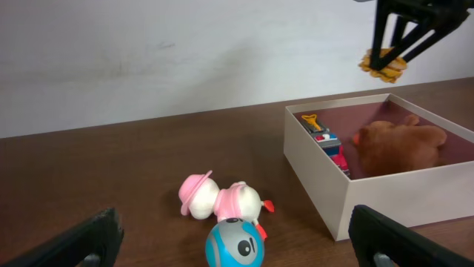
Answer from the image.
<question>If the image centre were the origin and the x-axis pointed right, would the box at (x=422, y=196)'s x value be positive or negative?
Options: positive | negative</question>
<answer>positive</answer>
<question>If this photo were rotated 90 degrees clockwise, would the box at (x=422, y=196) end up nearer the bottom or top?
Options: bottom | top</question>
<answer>bottom</answer>
